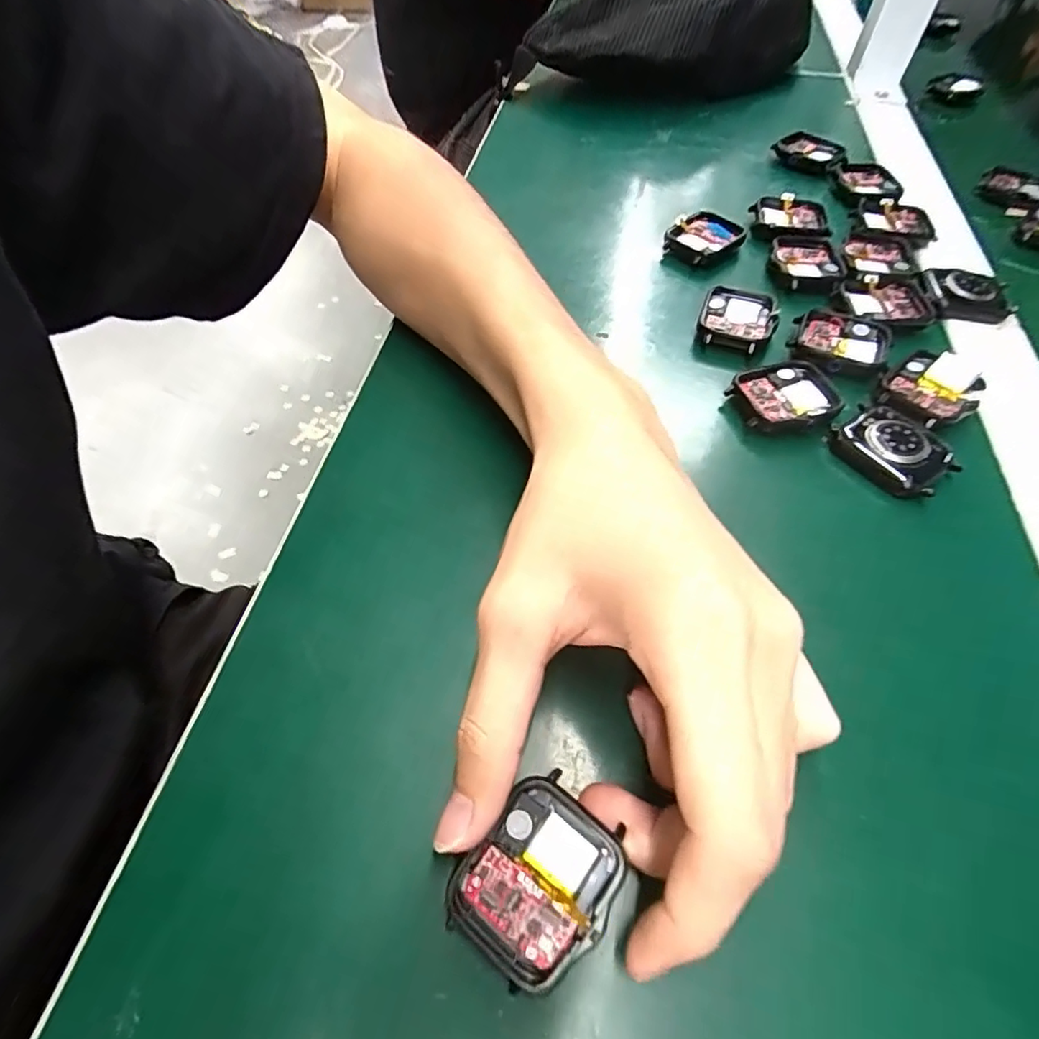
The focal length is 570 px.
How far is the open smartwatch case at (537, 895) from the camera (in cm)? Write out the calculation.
Endpoints: (475, 947), (601, 822)
True span ≈ 4.9 cm
Span in the image = √((601 − 475)² + (947 − 822)²) = 177 px
Distance from the camera = focal length × true span ÷ span in the image = 570 × 4.9 ÷ 177 = 15.8 cm
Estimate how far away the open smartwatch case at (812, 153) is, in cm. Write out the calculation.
Endpoints: (774, 143), (838, 164)
True span ≈ 4.9 cm
Span in the image = √((838 − 774)² + (164 − 143)²) = 67 px
Distance from the camera = focal length × true span ÷ span in the image = 570 × 4.9 ÷ 67 = 41.7 cm
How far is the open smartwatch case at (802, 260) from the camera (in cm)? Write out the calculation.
Endpoints: (767, 265), (844, 266)
True span ≈ 4.5 cm
Span in the image = √((844 − 767)² + (266 − 265)²) = 77 px
Distance from the camera = focal length × true span ÷ span in the image = 570 × 4.5 ÷ 77 = 33.3 cm
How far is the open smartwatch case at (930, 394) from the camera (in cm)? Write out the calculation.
Endpoints: (876, 388), (985, 388)
True span ≈ 5.1 cm
Span in the image = 985 − 876 = 109 px
Distance from the camera = focal length × true span ÷ span in the image = 570 × 5.1 ÷ 109 = 26.7 cm
